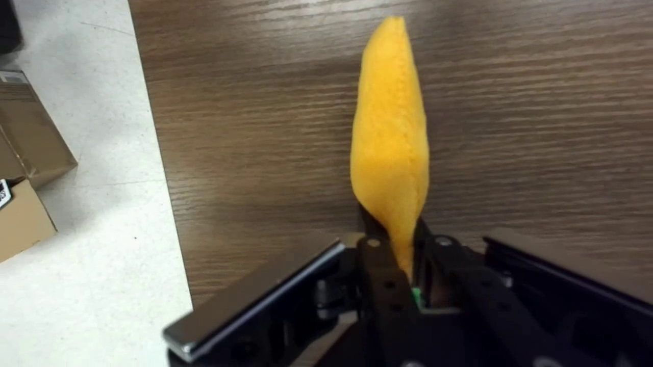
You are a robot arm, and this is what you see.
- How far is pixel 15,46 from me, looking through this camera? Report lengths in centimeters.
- 96.9 cm
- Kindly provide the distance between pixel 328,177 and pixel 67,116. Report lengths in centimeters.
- 108.9 cm
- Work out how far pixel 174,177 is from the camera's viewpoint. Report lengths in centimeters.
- 20.1 cm
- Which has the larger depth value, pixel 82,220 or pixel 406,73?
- pixel 82,220
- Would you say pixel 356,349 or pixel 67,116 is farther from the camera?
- pixel 67,116
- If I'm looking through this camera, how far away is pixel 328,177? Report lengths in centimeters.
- 18.6 cm
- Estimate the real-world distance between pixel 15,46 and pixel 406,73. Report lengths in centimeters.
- 122.0 cm
